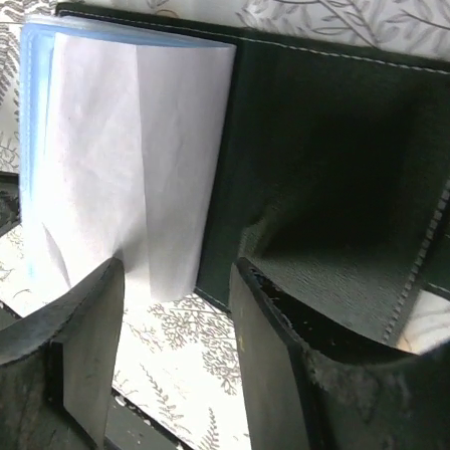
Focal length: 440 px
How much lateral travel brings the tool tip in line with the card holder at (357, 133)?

right 2.0 in

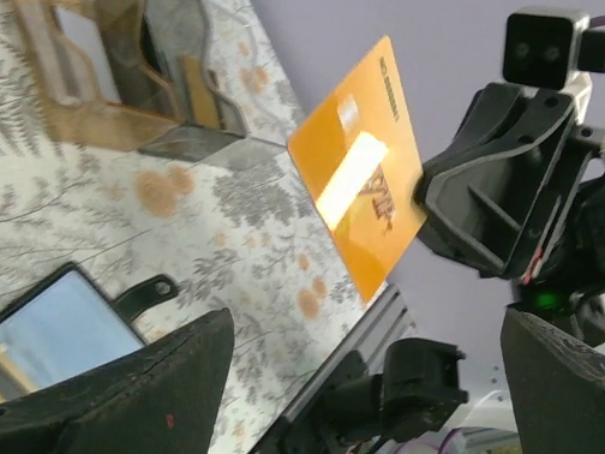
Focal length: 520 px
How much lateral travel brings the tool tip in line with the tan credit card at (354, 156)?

left 0.2 in

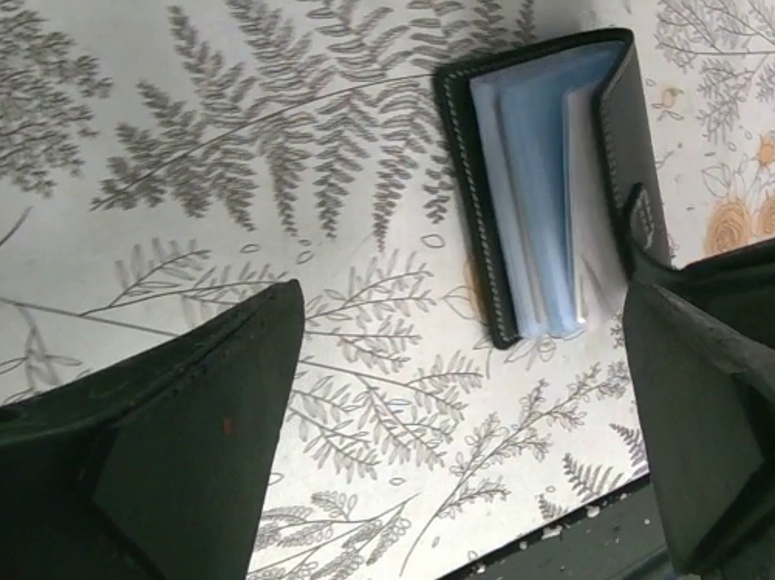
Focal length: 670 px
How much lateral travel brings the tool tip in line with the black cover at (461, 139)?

left 0.1 in

